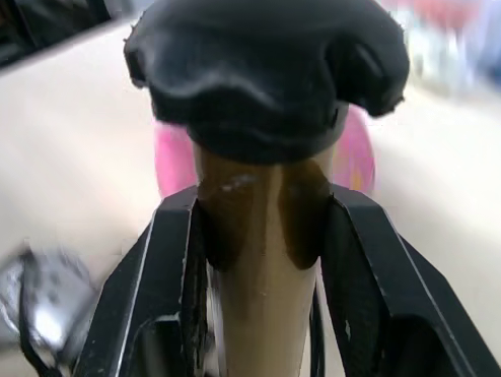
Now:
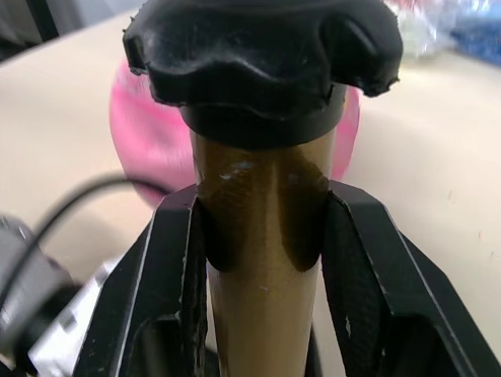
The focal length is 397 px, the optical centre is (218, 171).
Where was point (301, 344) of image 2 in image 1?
on the gripper
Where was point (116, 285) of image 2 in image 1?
on the gripper
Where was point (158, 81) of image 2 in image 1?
on the gripper
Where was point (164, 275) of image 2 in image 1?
on the gripper
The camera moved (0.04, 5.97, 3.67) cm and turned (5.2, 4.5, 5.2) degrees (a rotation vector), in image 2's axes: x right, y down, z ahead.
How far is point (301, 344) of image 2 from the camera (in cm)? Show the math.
In image 1: it moves with the camera, so can't triangulate
Depth by eye ≈ 11.2 cm
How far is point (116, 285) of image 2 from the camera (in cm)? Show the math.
In image 1: it moves with the camera, so can't triangulate
Depth by eye ≈ 6.3 cm
